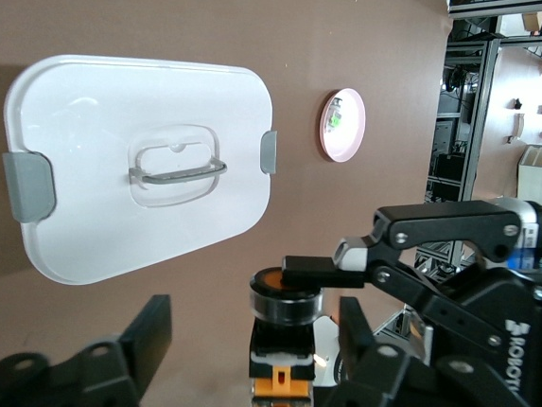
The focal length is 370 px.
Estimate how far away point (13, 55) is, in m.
0.43
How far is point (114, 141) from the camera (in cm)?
38.1
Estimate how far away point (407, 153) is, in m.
1.27
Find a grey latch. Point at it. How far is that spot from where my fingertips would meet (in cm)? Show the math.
Where the fingertips would meet: at (254, 322), depth ≈ 16.4 cm
Grey latch: at (29, 177), depth ≈ 32.9 cm
Ahead = object depth - fingertip depth = 32.9 - 16.4 = 16.5 cm
Right of the fingertips ≈ -21.4 cm
Down from the fingertips ≈ -6.8 cm
Straight-line distance = √(ahead² + right² + down²) = √(16.5² + (-21.4)² + (-6.8)²) = 27.9 cm
